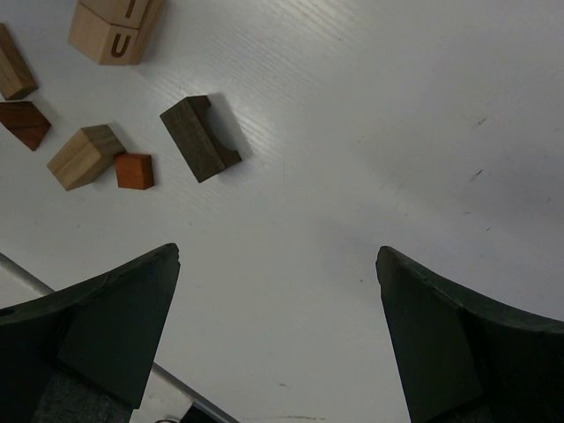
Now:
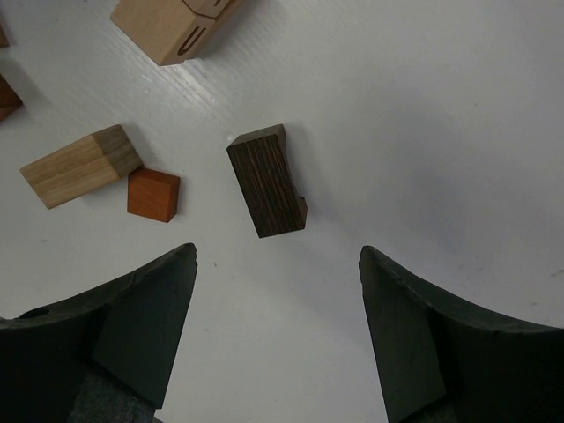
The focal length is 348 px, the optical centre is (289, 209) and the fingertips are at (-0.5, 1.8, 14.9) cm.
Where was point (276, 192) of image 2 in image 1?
[199, 142]
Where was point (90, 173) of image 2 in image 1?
[84, 156]
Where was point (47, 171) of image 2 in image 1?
[61, 161]
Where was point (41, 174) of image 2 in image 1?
[58, 164]
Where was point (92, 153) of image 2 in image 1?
[83, 142]
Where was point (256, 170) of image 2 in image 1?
[182, 128]
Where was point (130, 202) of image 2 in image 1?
[119, 178]
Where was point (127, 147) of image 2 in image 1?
[111, 138]
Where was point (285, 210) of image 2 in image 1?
[209, 154]
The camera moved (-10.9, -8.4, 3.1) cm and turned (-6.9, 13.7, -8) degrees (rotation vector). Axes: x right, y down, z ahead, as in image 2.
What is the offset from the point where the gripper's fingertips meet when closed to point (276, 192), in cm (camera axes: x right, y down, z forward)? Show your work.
Same point in image 1: (199, 142)
Lens distortion: small
Corrected for the turn = (199, 142) rotated by (6.9, -13.7, 8) degrees = (113, 68)
Disparity in x = 113 - 276 = -163 px
Pixels from centre = 113 - 289 = -176 px
Depth = (focal length · move right - pixels from centre · move ahead) / disparity = (348 · (-10.9) - (-176) · 3.1) / (-163) = (-3793.2 - (-545.6)) / (-163) = -3247.6 / (-163) = 19.9 cm
Right of the camera = (x - centre x) · depth / focal length = (276 - 289) · 19.9 / 348 = -0.7 cm
Down from the camera = (y - centre y) · depth / focal length = (192 - 209) · 19.9 / 348 = -1.0 cm
Offset = (right, down, depth) - fingertips = (-0.7, -1.0, 19.9) - (-0.5, 1.8, 14.9) = (-0.2, -2.8, 5.0) cm
Would the fingertips close on that exact spot? no
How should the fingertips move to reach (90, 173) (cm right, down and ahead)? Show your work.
Same point in image 1: (84, 156)
Lens distortion: small
Corrected for the turn = (84, 156) rotated by (6.9, -13.7, 8) degrees = (-44, 55)
Disparity in x = -44 - 90 = -134 px
Pixels from centre = -44 - 289 = -333 px
Depth = (focal length · move right - pixels from centre · move ahead) / disparity = (348 · (-10.9) - (-333) · 3.1) / (-134) = (-3793.2 - (-1032.3)) / (-134) = -2760.9 / (-134) = 20.6 cm
Right of the camera = (x - centre x) · depth / focal length = (90 - 289) · 20.6 / 348 = -11.8 cm
Down from the camera = (y - centre y) · depth / focal length = (173 - 209) · 20.6 / 348 = -2.1 cm
Offset = (right, down, depth) - fingertips = (-11.8, -2.1, 20.6) - (-0.5, 1.8, 14.9) = (-11.3, -3.9, 5.7) cm
Would the fingertips close on that exact spot? no
